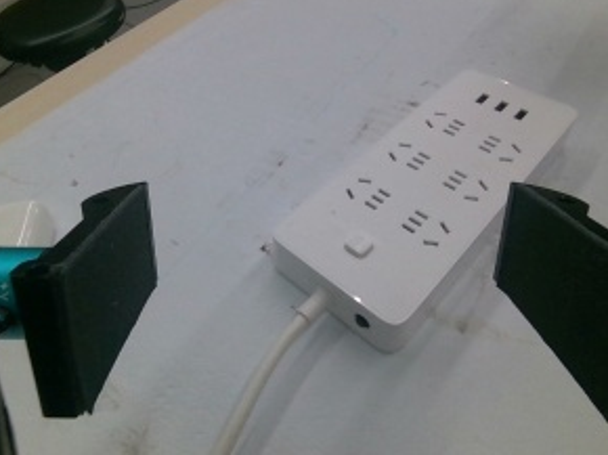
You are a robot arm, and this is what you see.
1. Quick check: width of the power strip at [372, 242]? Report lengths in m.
0.085 meters
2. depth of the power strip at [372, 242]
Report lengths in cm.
24.3 centimeters
